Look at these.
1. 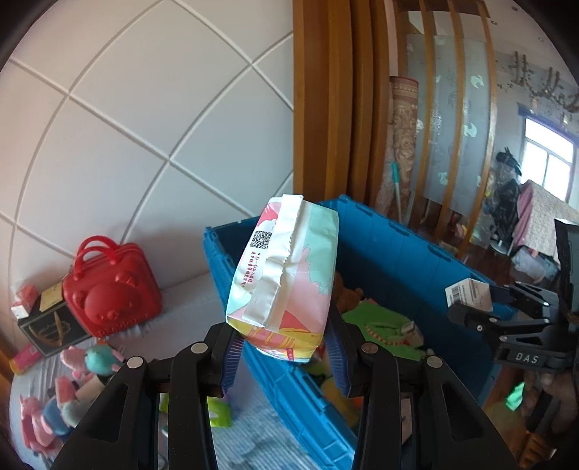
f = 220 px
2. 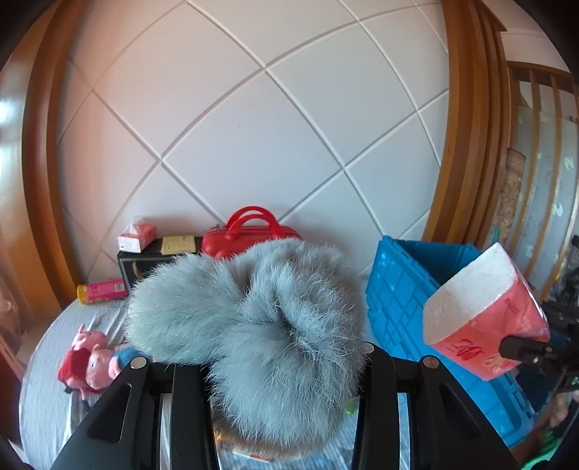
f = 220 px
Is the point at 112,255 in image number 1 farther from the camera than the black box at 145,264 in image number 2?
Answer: no
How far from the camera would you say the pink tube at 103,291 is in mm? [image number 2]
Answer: 562
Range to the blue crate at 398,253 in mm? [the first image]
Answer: 493
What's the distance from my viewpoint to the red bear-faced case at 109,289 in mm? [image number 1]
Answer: 458
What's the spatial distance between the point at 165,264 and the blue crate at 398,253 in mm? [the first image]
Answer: 743
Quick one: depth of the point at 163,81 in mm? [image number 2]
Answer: 462
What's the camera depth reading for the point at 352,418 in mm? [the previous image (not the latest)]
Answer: 260
